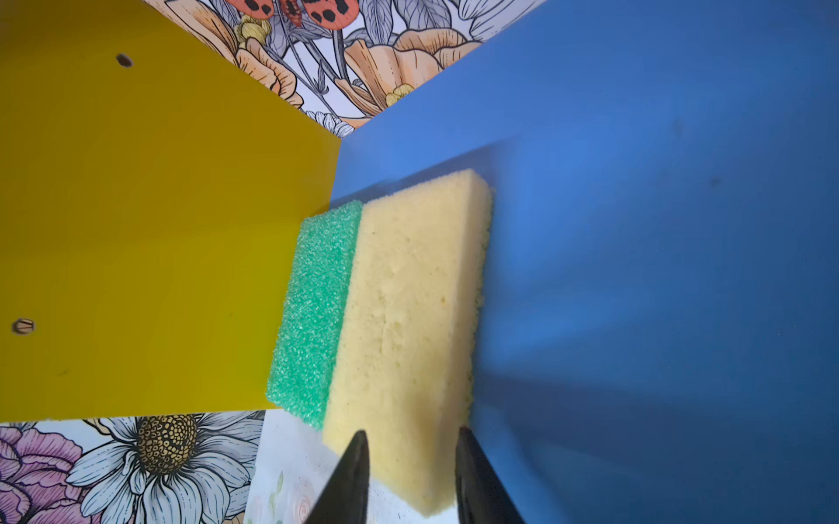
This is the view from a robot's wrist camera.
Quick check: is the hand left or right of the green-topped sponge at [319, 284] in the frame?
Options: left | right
right
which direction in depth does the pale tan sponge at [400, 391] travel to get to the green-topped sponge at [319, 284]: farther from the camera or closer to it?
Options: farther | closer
farther
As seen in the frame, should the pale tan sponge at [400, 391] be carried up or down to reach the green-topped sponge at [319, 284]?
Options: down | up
up
